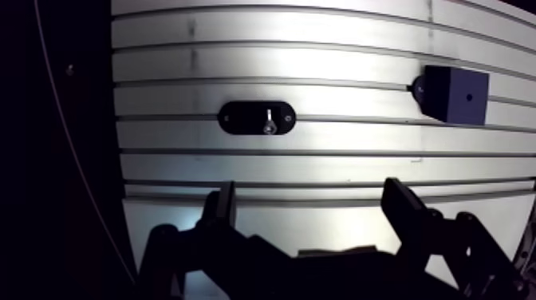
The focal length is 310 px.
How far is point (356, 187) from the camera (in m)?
0.447
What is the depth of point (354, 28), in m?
0.379
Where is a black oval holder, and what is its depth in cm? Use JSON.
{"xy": [238, 118], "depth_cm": 40.3}
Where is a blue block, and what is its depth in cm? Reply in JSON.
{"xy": [447, 90], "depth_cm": 33.7}
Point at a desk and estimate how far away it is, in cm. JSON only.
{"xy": [319, 167], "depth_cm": 43.8}
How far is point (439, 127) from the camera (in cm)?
41.7
